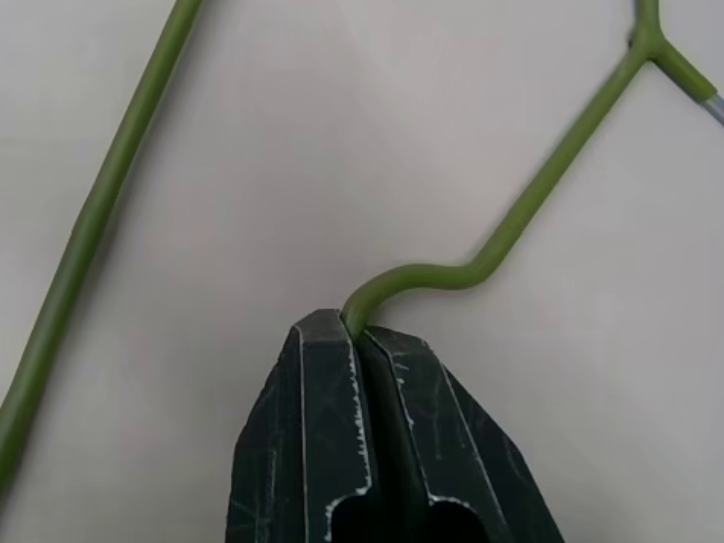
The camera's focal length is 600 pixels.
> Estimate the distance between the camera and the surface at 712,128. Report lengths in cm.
15.7
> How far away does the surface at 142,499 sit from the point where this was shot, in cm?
9.2
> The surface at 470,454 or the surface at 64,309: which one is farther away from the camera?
surface at 64,309
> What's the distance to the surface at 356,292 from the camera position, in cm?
11.1
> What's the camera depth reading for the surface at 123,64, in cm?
10.7
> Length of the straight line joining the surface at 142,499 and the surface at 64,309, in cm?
3.4
